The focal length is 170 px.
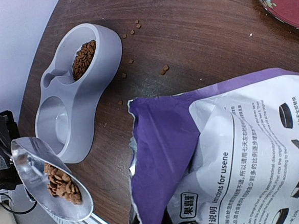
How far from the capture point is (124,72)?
0.310 m

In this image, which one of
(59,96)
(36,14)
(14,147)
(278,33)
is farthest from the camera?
(36,14)

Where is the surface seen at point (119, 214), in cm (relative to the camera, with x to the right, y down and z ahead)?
(-5.7, 19.7, 29.0)

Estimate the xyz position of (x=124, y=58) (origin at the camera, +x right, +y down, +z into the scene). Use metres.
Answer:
(-0.046, -0.100, 0.313)

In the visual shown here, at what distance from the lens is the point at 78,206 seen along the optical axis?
0.116 metres

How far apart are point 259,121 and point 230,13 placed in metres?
0.187

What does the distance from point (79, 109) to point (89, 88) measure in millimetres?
42

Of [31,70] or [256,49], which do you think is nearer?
[256,49]

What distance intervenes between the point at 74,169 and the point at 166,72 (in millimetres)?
281

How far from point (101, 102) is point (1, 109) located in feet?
1.382

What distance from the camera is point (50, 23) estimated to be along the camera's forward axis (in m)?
0.455

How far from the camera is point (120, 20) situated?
328mm

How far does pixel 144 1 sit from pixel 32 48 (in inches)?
16.08

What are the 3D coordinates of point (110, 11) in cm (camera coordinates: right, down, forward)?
(-8.9, -23.0, 34.5)

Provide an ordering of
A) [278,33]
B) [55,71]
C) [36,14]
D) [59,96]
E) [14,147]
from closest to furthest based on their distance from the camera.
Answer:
[14,147]
[278,33]
[59,96]
[55,71]
[36,14]

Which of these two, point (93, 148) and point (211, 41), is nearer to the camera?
point (211, 41)

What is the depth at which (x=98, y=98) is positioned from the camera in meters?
0.327

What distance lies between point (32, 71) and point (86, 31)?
0.299 m

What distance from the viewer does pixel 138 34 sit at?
0.307 metres

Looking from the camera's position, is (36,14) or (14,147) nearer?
(14,147)

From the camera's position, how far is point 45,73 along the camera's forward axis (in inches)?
13.42

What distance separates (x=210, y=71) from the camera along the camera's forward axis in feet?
0.812

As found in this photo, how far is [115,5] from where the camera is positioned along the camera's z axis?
0.341 metres
